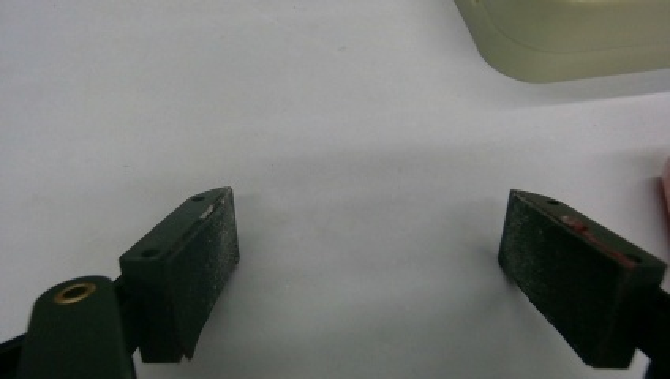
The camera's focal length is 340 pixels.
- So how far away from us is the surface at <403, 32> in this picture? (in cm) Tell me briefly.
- Its depth is about 14.9 centimeters.
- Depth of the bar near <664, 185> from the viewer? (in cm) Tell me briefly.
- 11.2 centimeters or so.
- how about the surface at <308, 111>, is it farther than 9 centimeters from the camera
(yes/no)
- Yes.
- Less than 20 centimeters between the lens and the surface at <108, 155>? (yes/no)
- Yes.
